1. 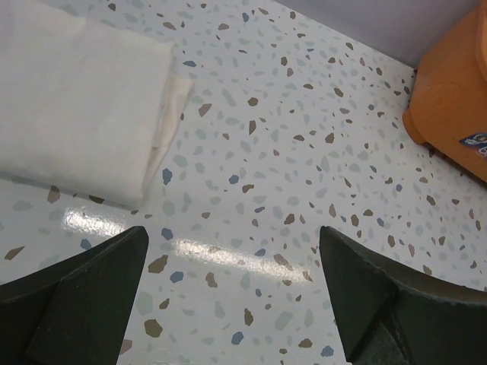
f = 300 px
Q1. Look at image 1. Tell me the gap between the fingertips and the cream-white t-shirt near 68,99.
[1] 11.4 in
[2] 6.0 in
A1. 1

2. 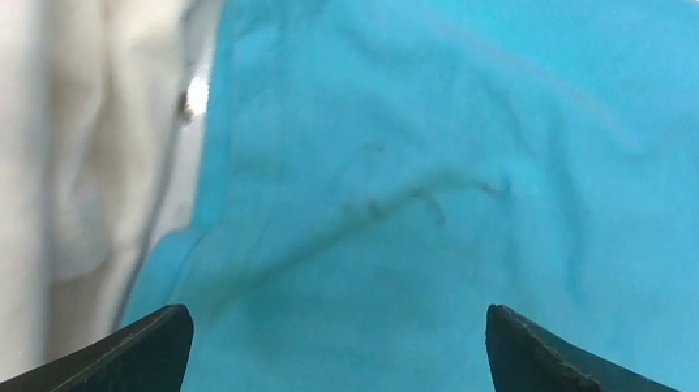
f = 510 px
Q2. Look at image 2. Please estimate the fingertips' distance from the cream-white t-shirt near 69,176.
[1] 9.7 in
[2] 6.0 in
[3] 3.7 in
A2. 3

